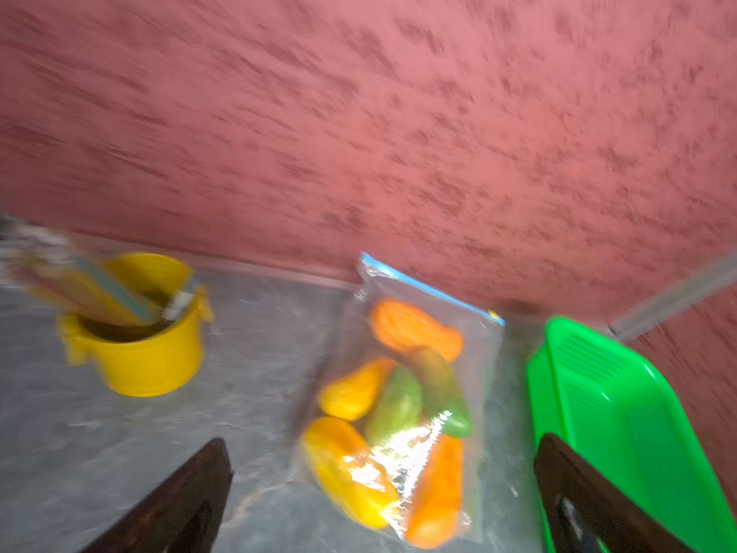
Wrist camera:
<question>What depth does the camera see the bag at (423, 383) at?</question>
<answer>Approximately 385 mm.</answer>
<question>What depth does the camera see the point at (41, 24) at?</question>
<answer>Approximately 275 mm.</answer>
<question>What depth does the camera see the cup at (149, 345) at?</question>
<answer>Approximately 277 mm.</answer>
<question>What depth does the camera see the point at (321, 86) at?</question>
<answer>Approximately 316 mm.</answer>
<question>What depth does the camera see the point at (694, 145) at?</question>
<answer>Approximately 385 mm.</answer>
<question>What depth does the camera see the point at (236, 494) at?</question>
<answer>Approximately 321 mm.</answer>
